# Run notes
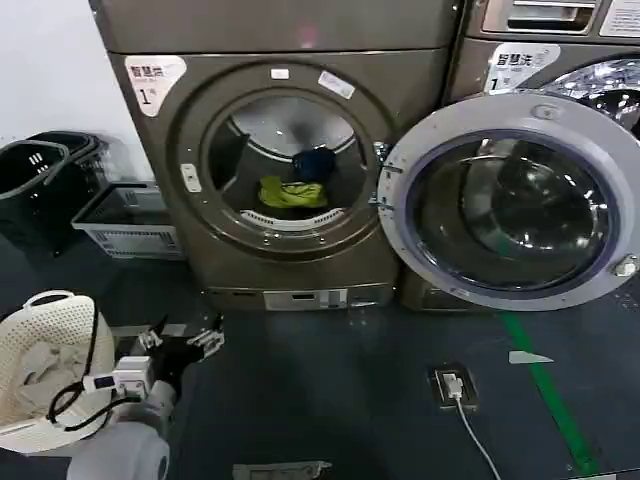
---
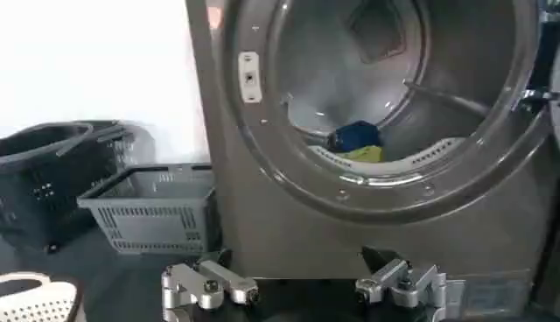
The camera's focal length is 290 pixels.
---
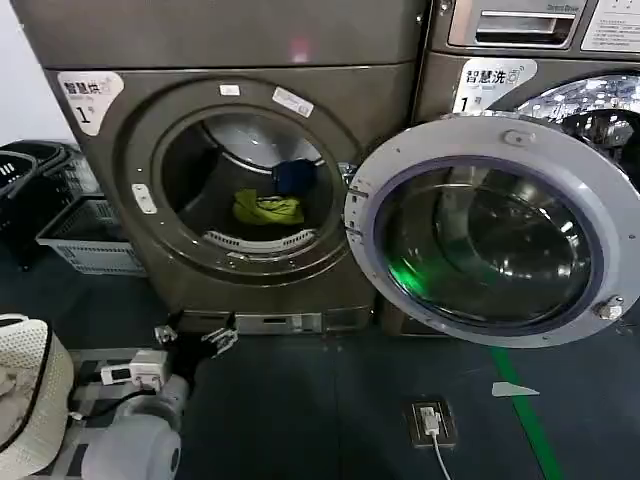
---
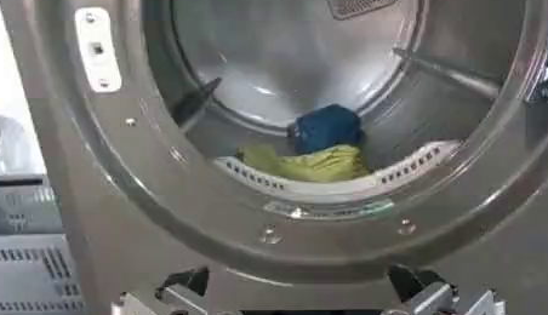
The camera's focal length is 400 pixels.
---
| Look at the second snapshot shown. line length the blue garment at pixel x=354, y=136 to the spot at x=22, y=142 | 14.2 cm |
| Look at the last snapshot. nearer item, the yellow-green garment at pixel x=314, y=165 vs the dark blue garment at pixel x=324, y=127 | the yellow-green garment |
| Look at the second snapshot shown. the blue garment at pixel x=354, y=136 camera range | 11.7 cm |
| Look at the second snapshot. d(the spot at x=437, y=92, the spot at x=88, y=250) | 14.2 cm |
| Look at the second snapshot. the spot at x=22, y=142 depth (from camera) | 12.4 cm |
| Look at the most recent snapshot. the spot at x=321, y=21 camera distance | 11.3 cm |
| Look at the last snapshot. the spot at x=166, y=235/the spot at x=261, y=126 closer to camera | the spot at x=166, y=235 |
